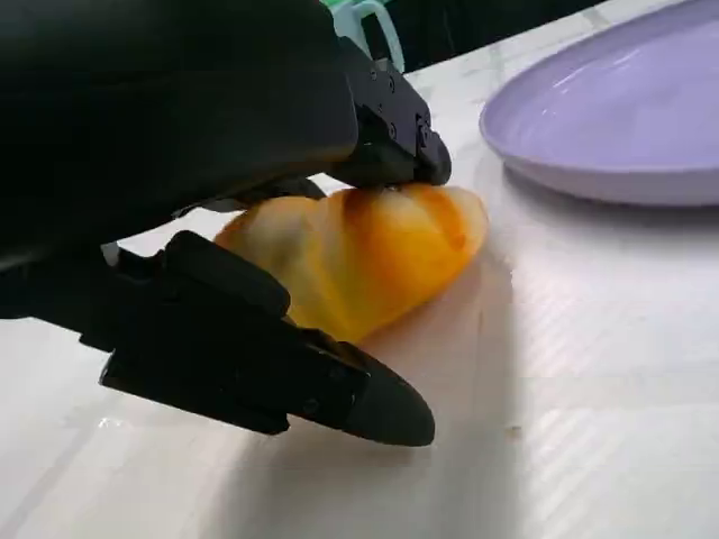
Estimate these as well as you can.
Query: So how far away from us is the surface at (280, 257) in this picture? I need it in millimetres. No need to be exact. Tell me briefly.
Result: Around 127 millimeters.
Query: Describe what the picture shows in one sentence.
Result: A black robotic gripper is around a yellow-orange, bread-like object on a white surface, with a light purple plate nearby.
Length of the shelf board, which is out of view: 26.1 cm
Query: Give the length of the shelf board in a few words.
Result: 26.1 cm
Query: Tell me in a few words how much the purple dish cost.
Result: Can't tell from the photo
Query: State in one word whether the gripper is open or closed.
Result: Open
